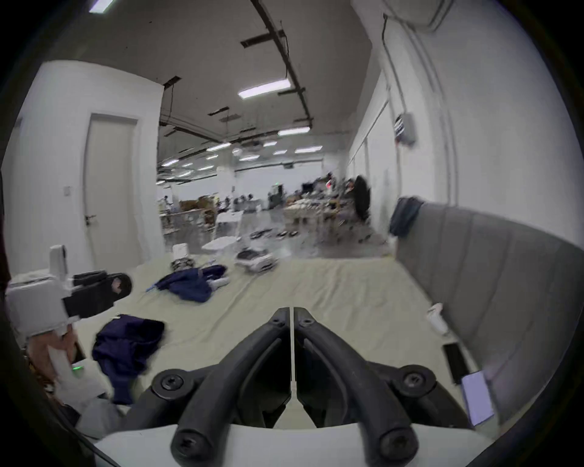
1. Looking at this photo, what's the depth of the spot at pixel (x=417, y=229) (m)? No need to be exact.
0.67m
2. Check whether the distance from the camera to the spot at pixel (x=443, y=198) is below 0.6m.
no
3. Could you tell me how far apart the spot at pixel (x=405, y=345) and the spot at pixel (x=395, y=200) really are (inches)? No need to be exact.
100in
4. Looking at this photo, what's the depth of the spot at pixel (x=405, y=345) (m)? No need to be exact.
0.36m
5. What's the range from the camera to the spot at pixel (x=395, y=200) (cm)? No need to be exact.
237cm
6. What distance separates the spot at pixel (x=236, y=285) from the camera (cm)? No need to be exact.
81cm
